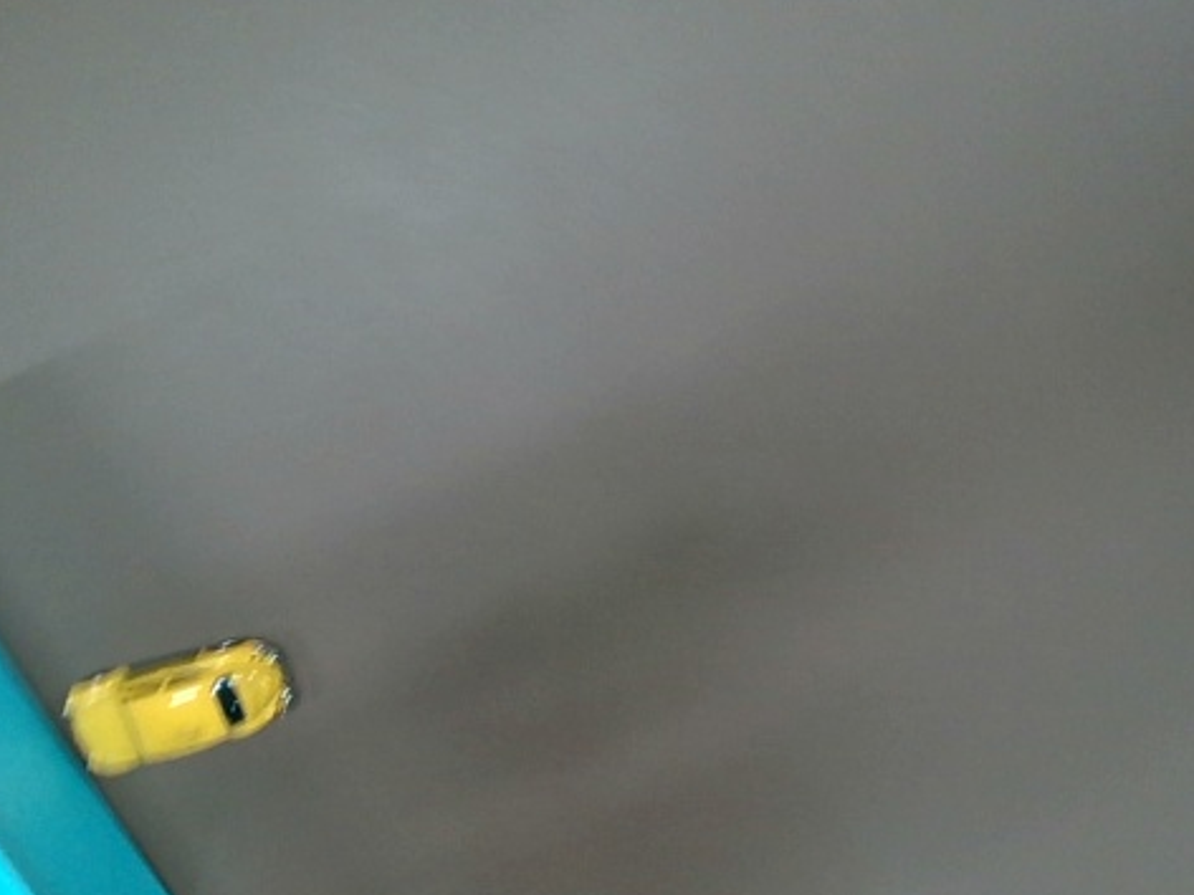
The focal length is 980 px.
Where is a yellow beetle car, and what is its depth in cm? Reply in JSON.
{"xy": [175, 706], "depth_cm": 47.3}
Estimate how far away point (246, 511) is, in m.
0.473
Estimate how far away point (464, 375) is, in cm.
46.4
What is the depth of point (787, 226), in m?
0.459
